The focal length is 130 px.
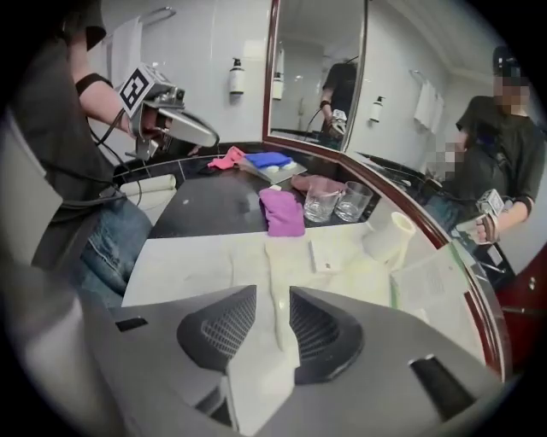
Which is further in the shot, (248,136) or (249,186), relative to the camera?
(248,136)

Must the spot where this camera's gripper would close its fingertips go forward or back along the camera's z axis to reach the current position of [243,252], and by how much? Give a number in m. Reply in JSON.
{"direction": "forward", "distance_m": 0.143}

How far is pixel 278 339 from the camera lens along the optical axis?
14.6 centimetres

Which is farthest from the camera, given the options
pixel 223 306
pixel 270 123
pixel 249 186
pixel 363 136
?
pixel 363 136

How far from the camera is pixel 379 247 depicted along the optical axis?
0.766ft

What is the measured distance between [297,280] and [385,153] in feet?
3.752

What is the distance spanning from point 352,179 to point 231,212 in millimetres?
394

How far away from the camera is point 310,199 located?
311 millimetres

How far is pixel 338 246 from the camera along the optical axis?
27.4 cm

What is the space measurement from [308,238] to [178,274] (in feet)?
0.917

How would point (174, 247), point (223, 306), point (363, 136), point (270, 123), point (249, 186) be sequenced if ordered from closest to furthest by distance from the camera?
1. point (223, 306)
2. point (174, 247)
3. point (249, 186)
4. point (270, 123)
5. point (363, 136)

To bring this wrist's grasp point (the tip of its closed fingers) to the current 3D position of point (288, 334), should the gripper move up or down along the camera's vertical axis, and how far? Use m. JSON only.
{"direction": "down", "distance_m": 0.111}

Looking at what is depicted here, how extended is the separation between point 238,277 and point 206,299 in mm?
146

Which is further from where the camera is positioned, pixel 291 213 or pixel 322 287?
pixel 291 213

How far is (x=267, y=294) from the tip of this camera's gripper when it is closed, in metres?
0.110

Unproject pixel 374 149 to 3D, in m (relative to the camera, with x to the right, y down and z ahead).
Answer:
(0.710, -0.514, 0.710)

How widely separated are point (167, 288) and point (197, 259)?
0.261 ft

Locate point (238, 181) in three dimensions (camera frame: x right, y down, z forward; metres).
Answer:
(-0.138, -0.152, 0.460)

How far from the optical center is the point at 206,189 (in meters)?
0.408

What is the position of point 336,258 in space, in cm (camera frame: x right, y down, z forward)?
(11.9, 7.1, 23.2)

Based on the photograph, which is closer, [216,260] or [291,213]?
[216,260]

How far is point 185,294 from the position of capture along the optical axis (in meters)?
0.178

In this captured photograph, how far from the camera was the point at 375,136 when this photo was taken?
0.637m

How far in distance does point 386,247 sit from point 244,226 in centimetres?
32.0

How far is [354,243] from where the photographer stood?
28.2 centimetres

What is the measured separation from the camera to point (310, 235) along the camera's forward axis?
0.964 ft

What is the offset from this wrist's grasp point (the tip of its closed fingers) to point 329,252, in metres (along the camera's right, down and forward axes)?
(0.115, 0.007, 0.135)
